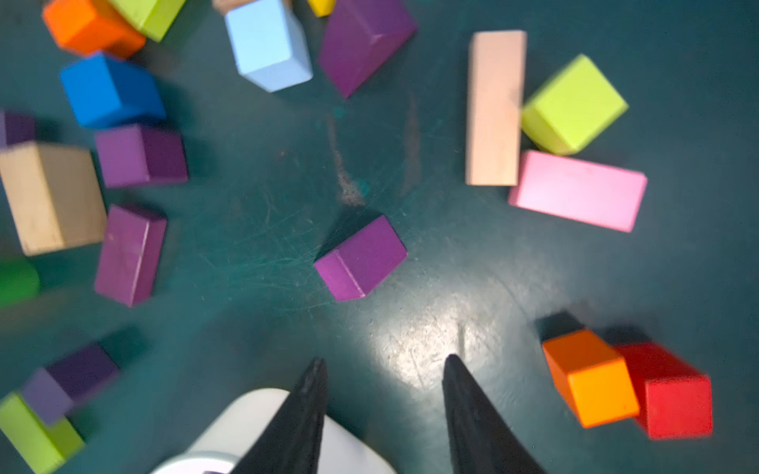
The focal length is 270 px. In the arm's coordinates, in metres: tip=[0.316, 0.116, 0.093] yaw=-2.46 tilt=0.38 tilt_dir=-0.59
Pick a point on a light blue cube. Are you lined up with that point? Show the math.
Light blue cube: pixel (265, 30)
Where the gripper would land: (395, 295)
Offset right in the picture ≈ -0.067 m
Offset up in the picture ≈ 0.138 m
Picture right, in the arm's axes = (cos(yaw), sin(yaw)) = (cos(-2.46), sin(-2.46)) = (-0.777, -0.630)
Picture up, in the arm's axes = (-sin(yaw), cos(yaw)) = (0.630, -0.777)
Move = offset right × picture right + offset up × picture up = -0.067 × (-0.777, -0.630) + 0.138 × (0.630, -0.777) = (0.139, -0.065) m
Target = tip + move = (0.316, 0.116) + (0.139, -0.065) = (0.455, 0.051) m
Length of the move = √(0.139² + (-0.065)²) = 0.153 m
Lined up (within 0.02 m)? 0.153 ≥ 0.02, so no
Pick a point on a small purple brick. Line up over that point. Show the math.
Small purple brick: pixel (140, 153)
Where the gripper would land: (395, 295)
Offset right in the picture ≈ -0.146 m
Offset up in the picture ≈ 0.082 m
Picture right, in the arm's axes = (cos(yaw), sin(yaw)) = (cos(-2.46), sin(-2.46)) = (-0.777, -0.630)
Picture up, in the arm's axes = (-sin(yaw), cos(yaw)) = (0.630, -0.777)
Move = offset right × picture right + offset up × picture up = -0.146 × (-0.777, -0.630) + 0.082 × (0.630, -0.777) = (0.165, 0.028) m
Target = tip + move = (0.316, 0.116) + (0.165, 0.028) = (0.481, 0.144) m
Length of the move = √(0.165² + 0.028²) = 0.167 m
Lined up already (within 0.02 m)? 0.167 ≥ 0.02, so no
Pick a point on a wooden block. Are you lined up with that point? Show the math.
Wooden block: pixel (496, 48)
Where the gripper would land: (395, 295)
Offset right in the picture ≈ 0.052 m
Offset up in the picture ≈ 0.133 m
Picture right, in the arm's axes = (cos(yaw), sin(yaw)) = (cos(-2.46), sin(-2.46)) = (-0.777, -0.630)
Picture up, in the arm's axes = (-sin(yaw), cos(yaw)) = (0.630, -0.777)
Move = offset right × picture right + offset up × picture up = 0.052 × (-0.777, -0.630) + 0.133 × (0.630, -0.777) = (0.043, -0.136) m
Target = tip + move = (0.316, 0.116) + (0.043, -0.136) = (0.359, -0.020) m
Length of the move = √(0.043² + (-0.136)²) = 0.143 m
Lined up (within 0.02 m)? 0.143 ≥ 0.02, so no
